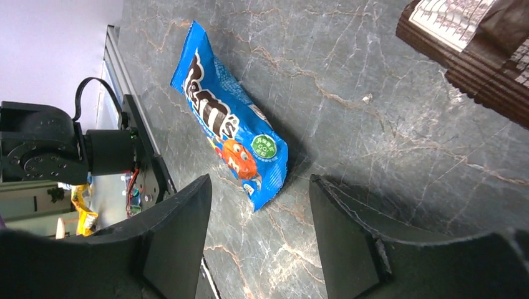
What would you say the width of the blue candy bag at (247, 143) is? Answer: About 0.039 m, judging by the image.
Tell me how far into the scene the blue candy bag at (247, 143) sits, measured from the camera. Answer: Estimated at 0.168 m.
Taking depth into account, what's the distance between the blue candy bag at (247, 143) and the dark brown candy bag at (469, 33)? Answer: roughly 0.117 m
